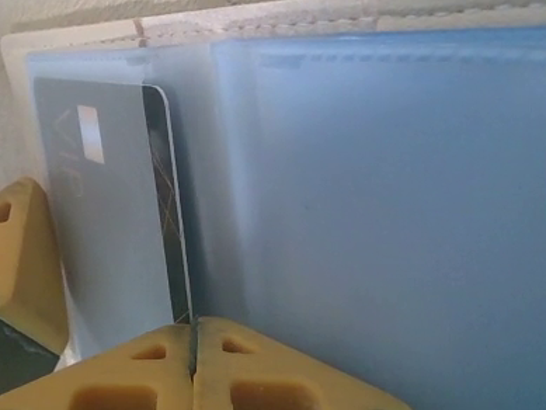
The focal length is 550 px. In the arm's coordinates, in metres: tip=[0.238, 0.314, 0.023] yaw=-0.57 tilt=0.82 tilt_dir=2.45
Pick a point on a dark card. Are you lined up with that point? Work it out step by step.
Dark card: pixel (115, 222)
Spot straight below the gripper: (231, 325)
Error right in the picture: about -0.030 m
Error up in the picture: about 0.009 m
Picture right, in the arm's axes = (cos(yaw), sin(yaw)) = (cos(-0.57), sin(-0.57)) = (0.842, -0.540)
Picture up, in the arm's axes = (-sin(yaw), cos(yaw)) = (0.540, 0.842)
Move = error right * picture right + error up * picture up = -0.030 * (0.842, -0.540) + 0.009 * (0.540, 0.842) = (-0.020, 0.024) m
Target = tip + move = (0.238, 0.314) + (-0.020, 0.024) = (0.218, 0.338) m
Distance to move = sqrt((-0.020)^2 + 0.024^2) = 0.031 m
Lined up (within 0.02 m)? 0.031 >= 0.02, so no
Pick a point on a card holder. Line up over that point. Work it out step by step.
Card holder: pixel (379, 236)
Spot straight below the gripper: (231, 325)
Error right in the picture: about 0.026 m
Error up in the picture: about 0.028 m
Picture right, in the arm's axes = (cos(yaw), sin(yaw)) = (cos(-0.57), sin(-0.57)) = (0.842, -0.540)
Picture up, in the arm's axes = (-sin(yaw), cos(yaw)) = (0.540, 0.842)
Move = error right * picture right + error up * picture up = 0.026 * (0.842, -0.540) + 0.028 * (0.540, 0.842) = (0.037, 0.010) m
Target = tip + move = (0.238, 0.314) + (0.037, 0.010) = (0.275, 0.324) m
Distance to move = sqrt(0.037^2 + 0.010^2) = 0.038 m
Lined up to begin with (within 0.02 m)? 0.038 >= 0.02, so no
